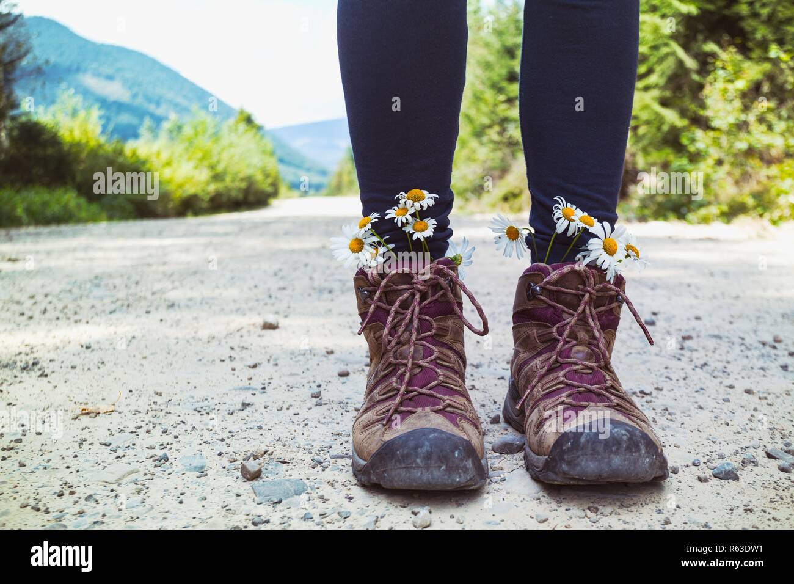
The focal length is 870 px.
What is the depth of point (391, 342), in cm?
77.1
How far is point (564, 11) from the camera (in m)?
0.764
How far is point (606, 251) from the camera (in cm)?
77.0
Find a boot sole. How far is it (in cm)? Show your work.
Pixel: (590, 453)
Endpoints: (505, 419), (667, 469)
Size in pixels = sqrt((667 - 505)^2 + (469 - 419)^2) = 170 px
Actual size ≈ 13.4 cm
Depth = focal length * actual size / size in pixels = 870 * 13.4 / 170 = 68.6 cm
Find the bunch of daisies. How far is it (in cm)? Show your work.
Pixel: (573, 226)
Endpoints: (491, 227), (638, 248)
Size in pixels = sqrt((638 - 491)^2 + (248 - 227)^2) = 148 px
Actual size ≈ 13.3 cm
Depth = focal length * actual size / size in pixels = 870 * 13.3 / 148 = 78.2 cm
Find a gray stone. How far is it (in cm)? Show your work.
Pixel: (280, 489)
Endpoints: (253, 490), (307, 487)
Size in pixels = sqrt((307 - 253)^2 + (490 - 487)^2) = 54 px
Actual size ≈ 4.4 cm
Depth = focal length * actual size / size in pixels = 870 * 4.4 / 54 = 70.9 cm
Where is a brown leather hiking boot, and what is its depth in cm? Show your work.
Pixel: (416, 383)
Endpoints: (411, 272), (422, 489)
Size in pixels = sqrt((422 - 411)^2 + (489 - 272)^2) = 217 px
Actual size ≈ 18.7 cm
Depth = focal length * actual size / size in pixels = 870 * 18.7 / 217 = 75.0 cm
